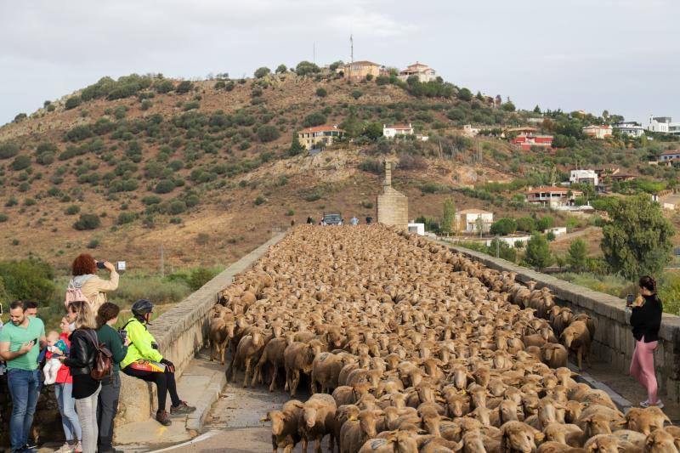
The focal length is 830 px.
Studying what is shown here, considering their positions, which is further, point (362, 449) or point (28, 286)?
point (28, 286)

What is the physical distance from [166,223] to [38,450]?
6517cm

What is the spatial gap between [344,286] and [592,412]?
32.6 ft

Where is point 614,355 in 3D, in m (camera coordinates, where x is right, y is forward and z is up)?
(3.49, 10.59, -1.64)

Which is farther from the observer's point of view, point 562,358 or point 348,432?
point 562,358

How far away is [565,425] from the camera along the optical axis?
6.25 m

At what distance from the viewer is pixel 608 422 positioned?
6.06 m

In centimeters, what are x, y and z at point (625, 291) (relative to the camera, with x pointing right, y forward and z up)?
(1088, 3180, -246)

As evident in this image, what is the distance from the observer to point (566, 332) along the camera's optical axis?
34.8 ft

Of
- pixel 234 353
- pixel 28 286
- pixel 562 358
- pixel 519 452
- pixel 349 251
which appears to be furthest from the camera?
pixel 28 286

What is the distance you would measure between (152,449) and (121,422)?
0.68 m

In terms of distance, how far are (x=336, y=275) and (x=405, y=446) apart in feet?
39.0

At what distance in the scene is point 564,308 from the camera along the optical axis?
11750mm

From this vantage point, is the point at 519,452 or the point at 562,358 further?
the point at 562,358

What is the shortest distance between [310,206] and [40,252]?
2175 cm

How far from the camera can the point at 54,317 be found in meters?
35.8

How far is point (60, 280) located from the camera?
49250 millimetres

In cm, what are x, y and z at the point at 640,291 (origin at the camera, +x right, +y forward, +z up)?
(317, 880, -69)

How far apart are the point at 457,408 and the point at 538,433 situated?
1041 millimetres

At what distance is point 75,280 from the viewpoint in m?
8.66

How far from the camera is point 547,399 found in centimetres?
682

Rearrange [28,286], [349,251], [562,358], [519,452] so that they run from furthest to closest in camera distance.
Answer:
[28,286]
[349,251]
[562,358]
[519,452]

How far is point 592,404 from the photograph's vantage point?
682 centimetres
